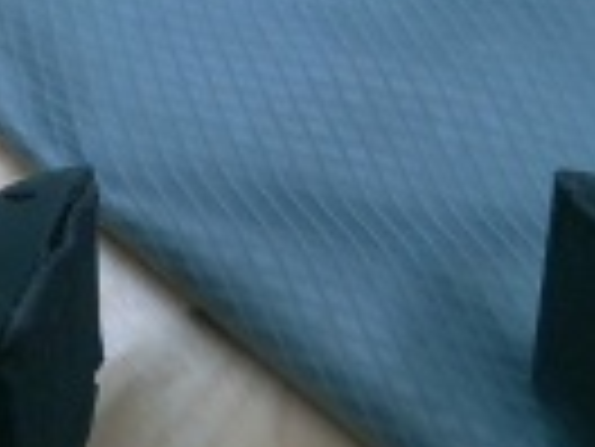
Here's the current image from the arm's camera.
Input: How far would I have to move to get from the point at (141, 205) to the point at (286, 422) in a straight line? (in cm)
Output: About 3.0 centimeters apart.
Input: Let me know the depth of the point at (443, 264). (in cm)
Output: 10.7 centimeters or so.
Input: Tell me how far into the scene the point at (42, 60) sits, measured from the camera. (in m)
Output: Roughly 0.132 meters from the viewpoint.
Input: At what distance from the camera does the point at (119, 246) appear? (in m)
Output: It's about 0.118 meters away.
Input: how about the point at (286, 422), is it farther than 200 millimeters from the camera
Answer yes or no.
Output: No.
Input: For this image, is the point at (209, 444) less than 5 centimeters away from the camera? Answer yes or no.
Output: No.
